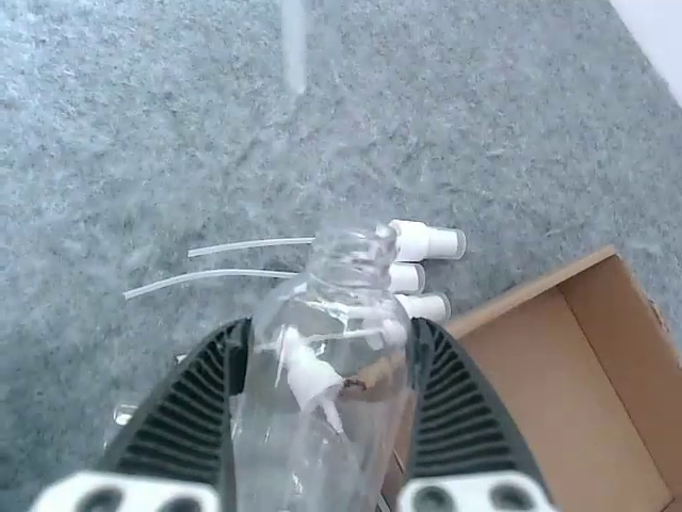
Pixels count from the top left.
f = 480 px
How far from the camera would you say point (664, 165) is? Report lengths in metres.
0.344 m

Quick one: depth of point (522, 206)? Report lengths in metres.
0.304 m

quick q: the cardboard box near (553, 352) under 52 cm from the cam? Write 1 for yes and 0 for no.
1

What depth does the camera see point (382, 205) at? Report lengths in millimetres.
278 mm

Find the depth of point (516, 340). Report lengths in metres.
0.283 m

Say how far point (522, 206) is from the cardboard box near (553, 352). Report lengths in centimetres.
9.1 cm

